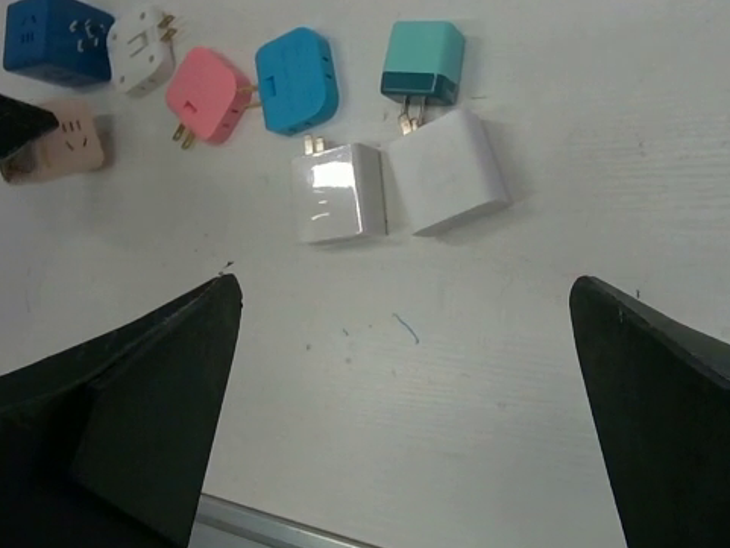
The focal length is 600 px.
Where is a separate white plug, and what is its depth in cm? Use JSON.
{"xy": [449, 182], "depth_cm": 32.3}
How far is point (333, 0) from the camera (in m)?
0.41
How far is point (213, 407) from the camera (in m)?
0.13
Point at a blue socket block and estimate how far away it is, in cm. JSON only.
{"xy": [55, 43], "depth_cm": 46.7}
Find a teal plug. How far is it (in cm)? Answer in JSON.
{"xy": [425, 50], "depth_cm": 33.9}
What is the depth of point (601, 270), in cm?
31.2
